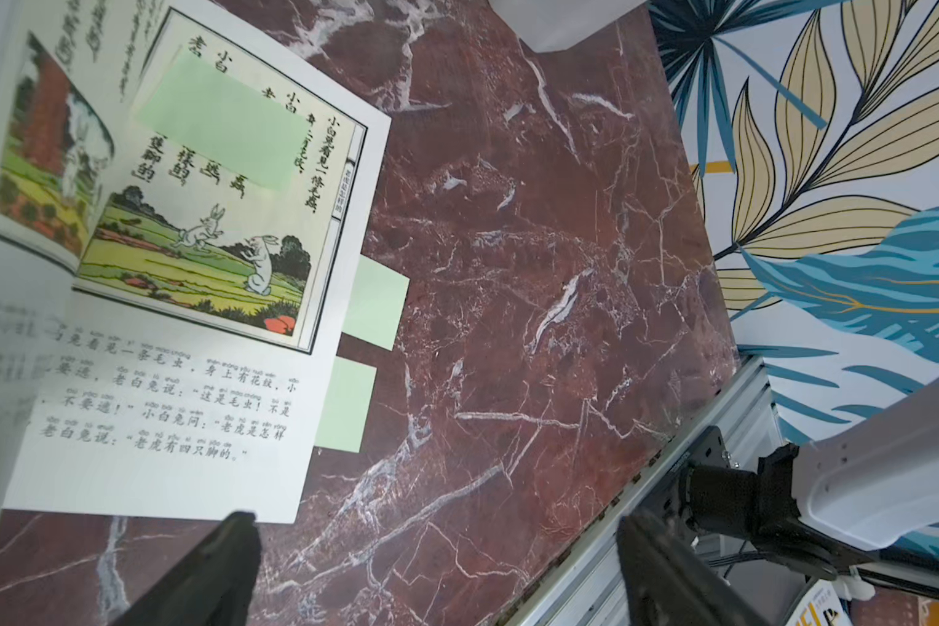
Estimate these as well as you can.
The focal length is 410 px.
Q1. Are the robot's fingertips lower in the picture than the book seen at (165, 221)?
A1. Yes.

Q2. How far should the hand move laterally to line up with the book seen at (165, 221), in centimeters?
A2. 14.5cm to the left, more or less.

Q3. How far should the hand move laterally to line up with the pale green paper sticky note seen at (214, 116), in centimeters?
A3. 13.0cm to the left, more or less.

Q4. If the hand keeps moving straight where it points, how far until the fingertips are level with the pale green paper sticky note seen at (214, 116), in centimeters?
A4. It's 19.7cm.

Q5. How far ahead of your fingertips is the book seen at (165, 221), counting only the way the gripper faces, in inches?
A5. About 5.9in, forward only.

